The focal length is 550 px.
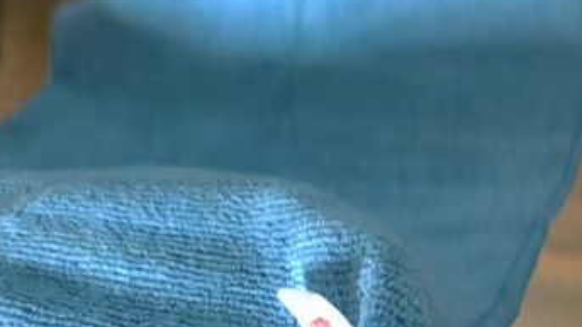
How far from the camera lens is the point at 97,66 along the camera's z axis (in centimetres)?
34.7

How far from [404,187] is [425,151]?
1.9 cm

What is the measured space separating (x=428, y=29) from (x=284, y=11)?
0.256 feet

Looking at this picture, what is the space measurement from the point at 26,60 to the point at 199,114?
14.3cm

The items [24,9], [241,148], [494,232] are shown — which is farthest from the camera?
[24,9]

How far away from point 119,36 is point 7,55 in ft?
0.315

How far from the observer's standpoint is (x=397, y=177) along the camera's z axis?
24.9 centimetres

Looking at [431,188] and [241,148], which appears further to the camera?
[241,148]

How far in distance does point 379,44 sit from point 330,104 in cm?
3.8

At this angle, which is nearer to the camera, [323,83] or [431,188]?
[431,188]

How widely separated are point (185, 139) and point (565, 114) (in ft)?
0.632

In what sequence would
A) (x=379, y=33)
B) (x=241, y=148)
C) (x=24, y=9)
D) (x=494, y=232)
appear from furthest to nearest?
1. (x=24, y=9)
2. (x=241, y=148)
3. (x=379, y=33)
4. (x=494, y=232)

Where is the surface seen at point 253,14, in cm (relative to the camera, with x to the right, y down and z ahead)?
(-1.8, -7.9, 30.0)

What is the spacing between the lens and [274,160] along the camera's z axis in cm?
28.0

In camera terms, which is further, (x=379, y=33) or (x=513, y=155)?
(x=379, y=33)

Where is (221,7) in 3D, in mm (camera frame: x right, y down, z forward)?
(-36, -84, 309)

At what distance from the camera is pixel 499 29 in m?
0.242

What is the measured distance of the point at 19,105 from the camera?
38.0cm

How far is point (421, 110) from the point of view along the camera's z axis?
0.254 metres

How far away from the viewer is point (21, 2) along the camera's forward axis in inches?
15.09

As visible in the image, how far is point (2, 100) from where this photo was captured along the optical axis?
15.25 inches

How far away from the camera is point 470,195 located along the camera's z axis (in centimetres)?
23.3

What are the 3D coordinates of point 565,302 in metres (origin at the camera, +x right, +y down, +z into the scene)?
(0.121, 0.061, 0.227)
